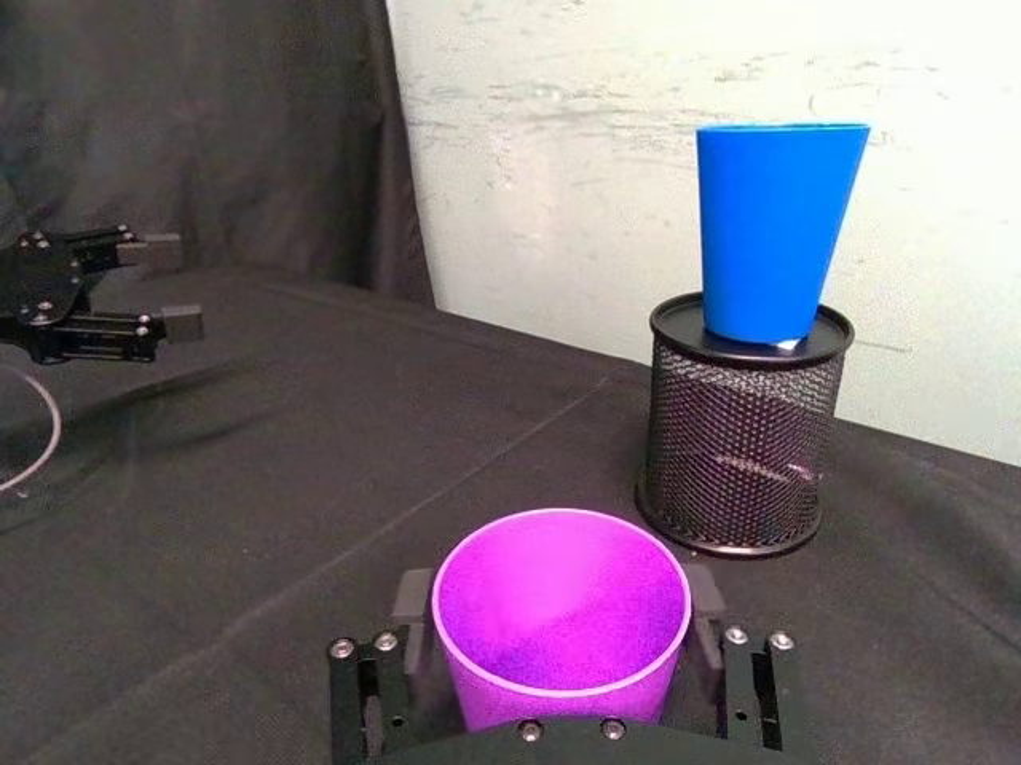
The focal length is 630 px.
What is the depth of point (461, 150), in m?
0.90
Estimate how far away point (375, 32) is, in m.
0.87
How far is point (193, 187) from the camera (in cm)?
76.1
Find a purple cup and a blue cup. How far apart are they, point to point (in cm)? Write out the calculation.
Purple cup: at (562, 606), depth ≈ 17.1 cm
Blue cup: at (774, 182), depth ≈ 22.3 cm
Gap in the image plane ≈ 15.5 cm
Depth gap = 22.3 - 17.1 = 5.2 cm
Total distance = sqrt(gap in the image plane^2 + depth gap^2) = sqrt(15.5^2 + 5.2^2) = 16.3 cm
